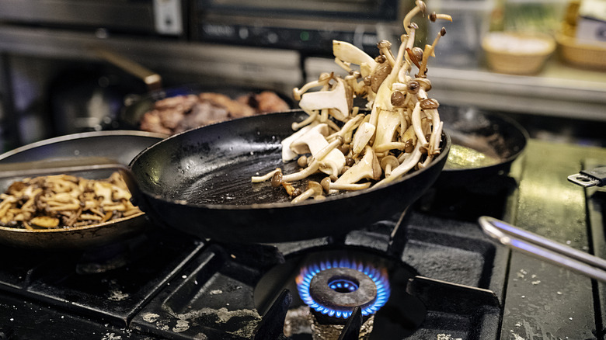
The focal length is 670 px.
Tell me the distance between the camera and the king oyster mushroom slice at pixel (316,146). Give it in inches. 25.9
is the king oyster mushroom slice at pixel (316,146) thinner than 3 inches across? yes
